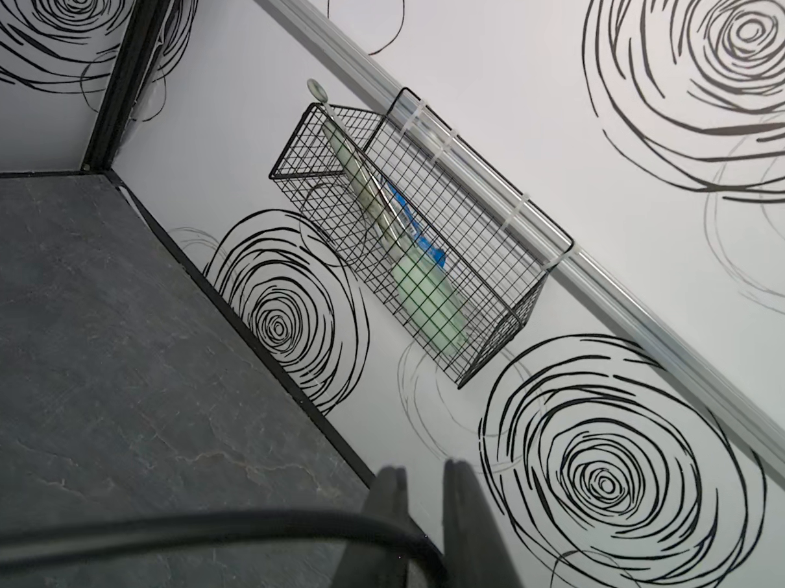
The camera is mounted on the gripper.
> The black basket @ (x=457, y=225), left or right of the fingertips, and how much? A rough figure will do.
Roughly 0.05 m to the right.
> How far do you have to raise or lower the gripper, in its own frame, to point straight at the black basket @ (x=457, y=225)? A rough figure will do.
Move 0.14 m down.
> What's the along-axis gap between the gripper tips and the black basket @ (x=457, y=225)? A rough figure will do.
Roughly 0.41 m.
